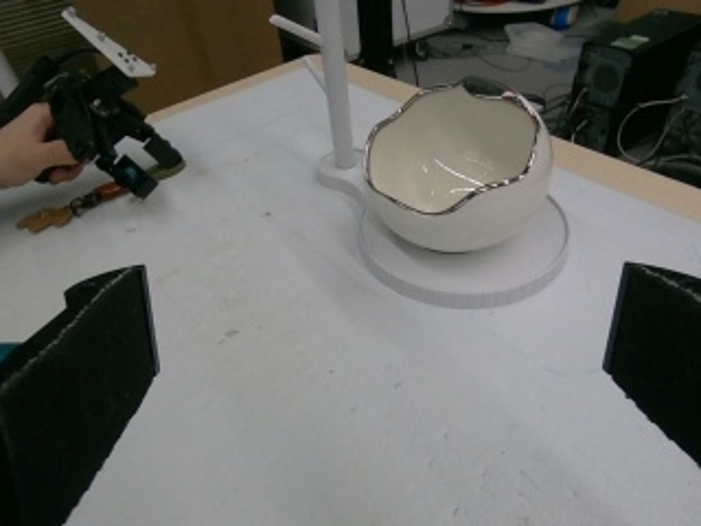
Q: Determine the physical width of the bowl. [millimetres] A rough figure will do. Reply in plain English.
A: About 127 millimeters across.
